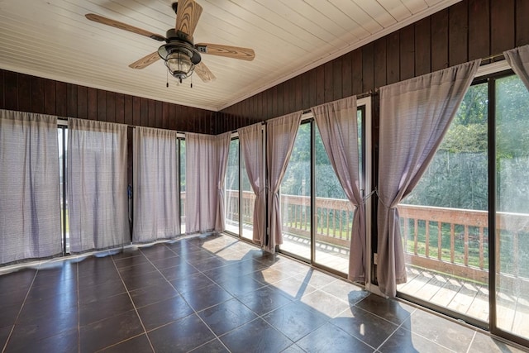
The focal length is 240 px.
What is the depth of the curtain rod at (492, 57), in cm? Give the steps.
Edges: (482, 58), (503, 55)
Physical size ~ 17.3 cm
Apparent size = sqrt((503 - 482)**2 + (58 - 55)**2) = 21 px
Depth = focal length * physical size / apparent size = 240 * 17.3 / 21 = 197.7 cm
